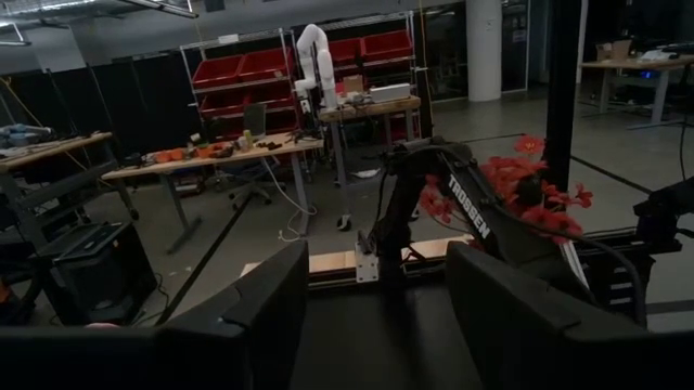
The distance from the camera to the point at (159, 199) is 4.66 m.
The distance separating the point at (523, 304) and the point at (157, 218) is roughly 4.56 m.
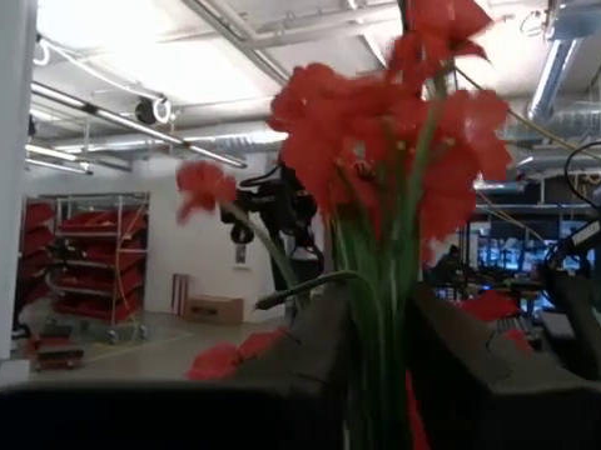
The distance from the camera to the point at (33, 31) is 2.51 m.
The distance separating the point at (372, 401) and the point at (268, 361) is roughly 0.04 m.
